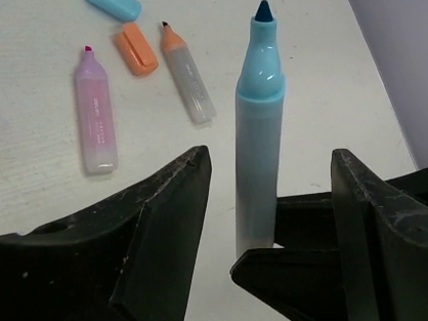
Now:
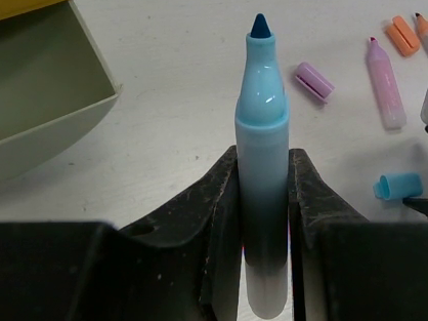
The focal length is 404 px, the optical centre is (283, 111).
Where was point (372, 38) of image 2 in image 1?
[87, 47]
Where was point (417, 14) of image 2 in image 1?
[164, 23]
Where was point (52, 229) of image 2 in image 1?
on the gripper
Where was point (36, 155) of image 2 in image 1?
out of view
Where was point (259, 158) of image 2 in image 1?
moved
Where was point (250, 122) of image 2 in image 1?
moved
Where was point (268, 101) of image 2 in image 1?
moved
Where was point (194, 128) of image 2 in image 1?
out of view
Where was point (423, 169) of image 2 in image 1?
hidden
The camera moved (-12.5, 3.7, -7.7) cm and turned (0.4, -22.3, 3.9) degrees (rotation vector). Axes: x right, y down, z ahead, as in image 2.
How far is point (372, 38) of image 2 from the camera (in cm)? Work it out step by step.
Match in image 1: (87, 47)
Lens distortion: small
With the camera's turn undone = (87, 47) rotated by (-0.4, 22.3, -3.9) degrees = (254, 63)
Shift in x = 254 − 372 = -118 px
Pixels from centre = 254 − 283 = -29 px
Depth = (focal length × move right − pixels from centre × move ahead) ÷ shift = (404 × (-12.5) − (-29) × (-7.7)) ÷ (-118) = (-5050 − 223.3) ÷ (-118) = -5273.3 ÷ (-118) = 44.7 cm
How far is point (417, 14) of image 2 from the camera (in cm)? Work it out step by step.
Match in image 1: (164, 23)
Lens distortion: small
With the camera's turn undone = (164, 23) rotated by (-0.4, 22.3, -3.9) degrees = (319, 32)
Shift in x = 319 − 417 = -98 px
Pixels from centre = 319 − 283 = 36 px
Depth = (focal length × move right − pixels from centre × move ahead) ÷ shift = (404 × (-12.5) − 36 × (-7.7)) ÷ (-98) = (-5050 − (-277.2)) ÷ (-98) = -4772.8 ÷ (-98) = 48.7 cm
